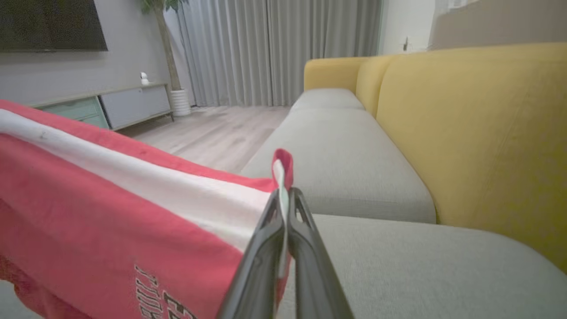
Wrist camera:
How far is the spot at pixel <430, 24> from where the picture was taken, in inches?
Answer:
53 in
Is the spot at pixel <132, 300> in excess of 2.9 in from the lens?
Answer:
Yes
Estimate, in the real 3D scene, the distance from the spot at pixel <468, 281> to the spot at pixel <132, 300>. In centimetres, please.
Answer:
39 cm
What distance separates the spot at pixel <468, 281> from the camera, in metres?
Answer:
0.29 m
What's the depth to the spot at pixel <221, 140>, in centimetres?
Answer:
213 cm
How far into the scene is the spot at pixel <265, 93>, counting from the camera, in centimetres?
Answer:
365 cm
